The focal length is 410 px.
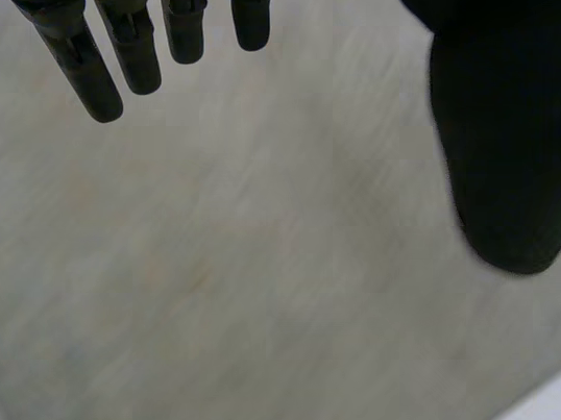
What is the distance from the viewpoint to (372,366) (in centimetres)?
60.5

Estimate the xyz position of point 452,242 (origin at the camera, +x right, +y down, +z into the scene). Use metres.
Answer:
(0.272, 0.051, 0.656)

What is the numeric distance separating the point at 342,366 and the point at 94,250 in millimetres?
393

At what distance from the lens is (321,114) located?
0.656 meters

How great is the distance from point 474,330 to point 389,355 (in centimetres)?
14.5

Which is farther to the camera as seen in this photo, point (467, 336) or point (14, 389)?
point (467, 336)

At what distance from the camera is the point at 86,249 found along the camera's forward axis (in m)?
0.565

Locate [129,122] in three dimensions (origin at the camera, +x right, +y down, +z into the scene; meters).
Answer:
(-0.225, -0.131, 0.604)

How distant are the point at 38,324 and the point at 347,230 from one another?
1.503ft

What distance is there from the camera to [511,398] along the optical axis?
24.85 inches

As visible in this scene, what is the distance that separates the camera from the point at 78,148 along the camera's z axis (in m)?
0.586

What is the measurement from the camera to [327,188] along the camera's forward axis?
0.637 m

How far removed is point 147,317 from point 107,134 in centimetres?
27.2

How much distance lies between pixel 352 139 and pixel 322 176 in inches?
3.20

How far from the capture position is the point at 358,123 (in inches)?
26.12

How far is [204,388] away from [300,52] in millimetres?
534

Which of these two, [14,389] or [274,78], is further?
[274,78]

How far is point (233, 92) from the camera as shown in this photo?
63.8 cm

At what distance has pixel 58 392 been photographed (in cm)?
53.1

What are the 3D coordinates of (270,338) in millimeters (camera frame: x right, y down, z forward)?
(-15, 185, 587)
